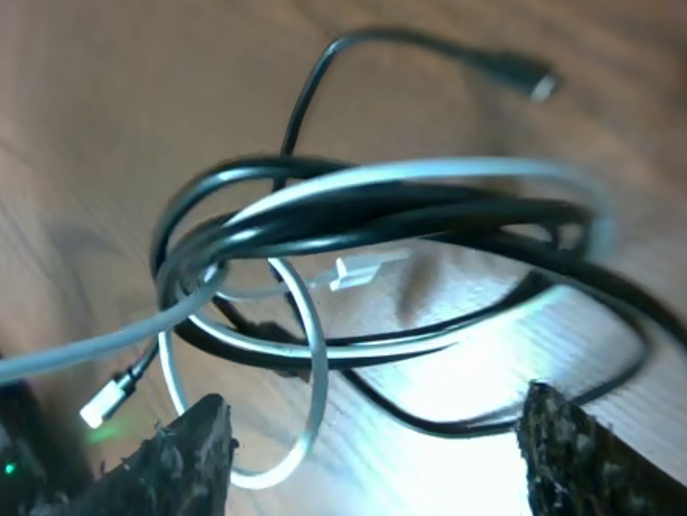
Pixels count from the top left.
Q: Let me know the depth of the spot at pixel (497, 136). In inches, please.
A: roughly 8 in
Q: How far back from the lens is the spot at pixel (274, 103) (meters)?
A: roughly 0.26 m
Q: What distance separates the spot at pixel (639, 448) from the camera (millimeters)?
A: roughly 173 mm
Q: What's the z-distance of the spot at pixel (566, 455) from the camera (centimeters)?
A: roughly 7 cm
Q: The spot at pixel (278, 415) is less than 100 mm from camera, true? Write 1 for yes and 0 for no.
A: 0
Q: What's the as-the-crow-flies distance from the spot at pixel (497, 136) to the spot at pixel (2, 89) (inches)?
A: roughly 18 in
